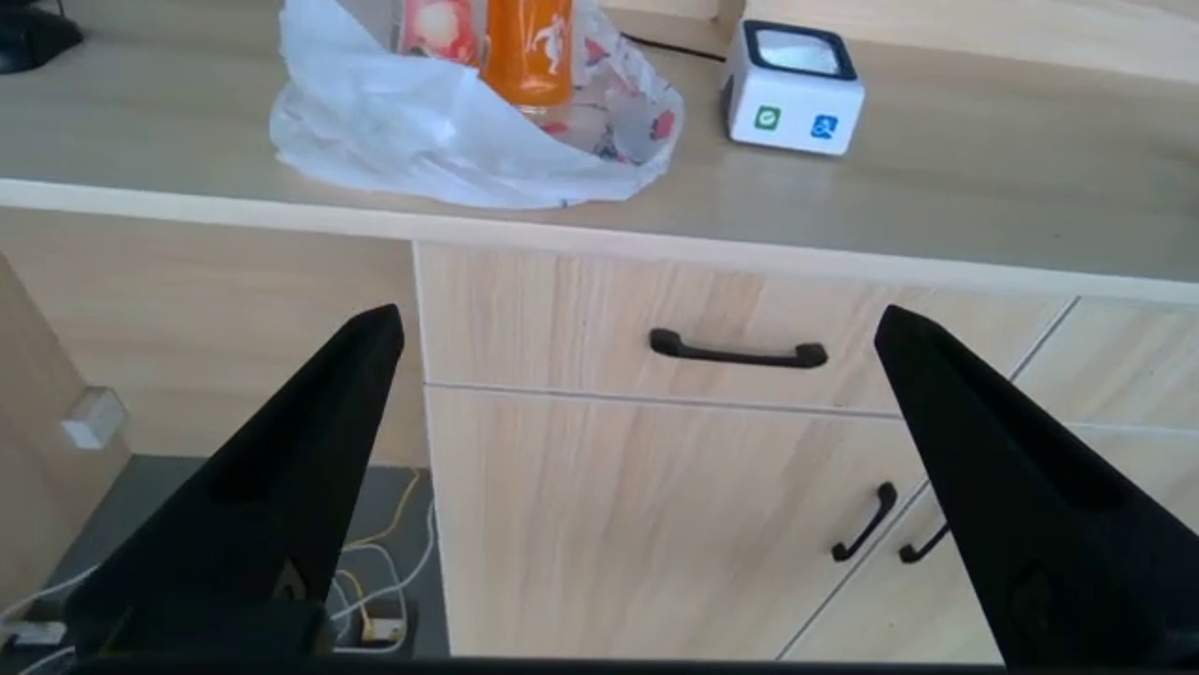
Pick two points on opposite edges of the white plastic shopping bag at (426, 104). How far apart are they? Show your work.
Actual size ~ 28.1 cm
Edge pixels: (276, 104), (682, 104)
Size in pixels = 682 - 276 = 406 px
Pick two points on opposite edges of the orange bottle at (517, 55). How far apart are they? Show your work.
Actual size ~ 5.8 cm
Edge pixels: (489, 55), (570, 55)
Size in pixels = 570 - 489 = 81 px
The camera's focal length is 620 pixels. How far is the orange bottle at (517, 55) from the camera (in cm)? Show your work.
Distance from the camera = focal length * actual size / size in pixels = 620 * 5.8 / 81 = 44.4 cm
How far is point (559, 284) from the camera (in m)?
0.408
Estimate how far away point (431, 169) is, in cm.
33.7
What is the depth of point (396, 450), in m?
1.204
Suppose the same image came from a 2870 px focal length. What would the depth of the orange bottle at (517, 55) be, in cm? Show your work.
Distance from the camera = focal length * actual size / size in pixels = 2870 * 5.8 / 81 = 205.5 cm
